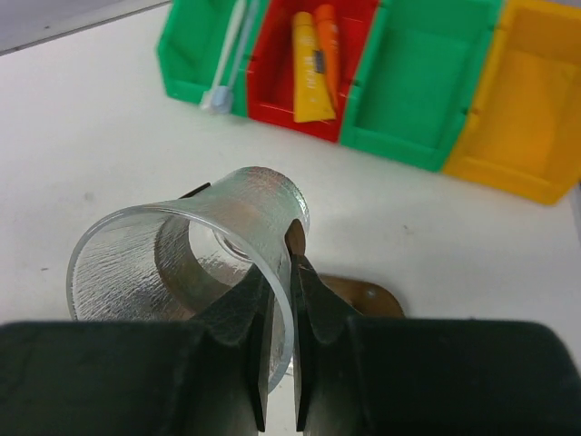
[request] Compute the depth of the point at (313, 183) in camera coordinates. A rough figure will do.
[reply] Estimated at 46 cm.
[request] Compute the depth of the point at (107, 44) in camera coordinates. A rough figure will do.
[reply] Estimated at 54 cm.
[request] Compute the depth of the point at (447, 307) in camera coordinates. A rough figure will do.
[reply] Estimated at 42 cm.
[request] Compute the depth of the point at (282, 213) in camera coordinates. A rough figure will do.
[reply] Estimated at 17 cm.
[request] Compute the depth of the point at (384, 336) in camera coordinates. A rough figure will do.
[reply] Estimated at 3 cm.
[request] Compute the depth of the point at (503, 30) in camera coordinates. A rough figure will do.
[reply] Estimated at 35 cm.
